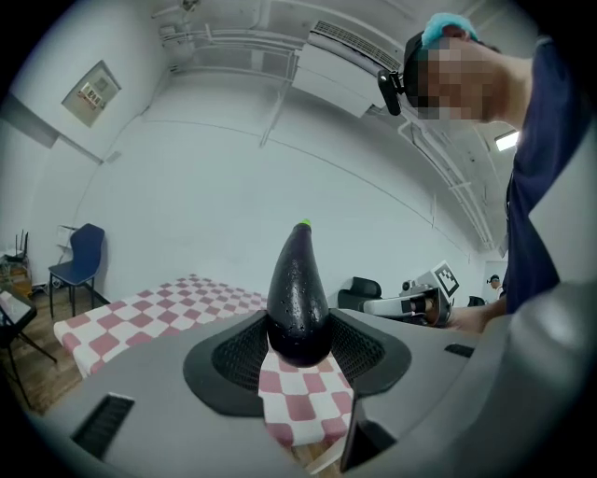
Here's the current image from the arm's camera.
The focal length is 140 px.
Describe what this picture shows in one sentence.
A gripper holds a dark purple eggplant in a white-walled room with a checkered cloth-covered table, a blue chair, and a person in a dark top standing at the right.
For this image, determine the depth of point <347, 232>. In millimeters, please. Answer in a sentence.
The camera is 1304 millimeters from point <347, 232>.
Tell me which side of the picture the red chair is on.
The chair is on the left side, but it is blue, not red.
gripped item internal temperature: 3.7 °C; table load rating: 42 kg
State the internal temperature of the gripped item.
The gripped item's internal temperature is 3.7 °C.
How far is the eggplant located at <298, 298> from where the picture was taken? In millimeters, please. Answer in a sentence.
It's roughly 96 millimeters from the lens.
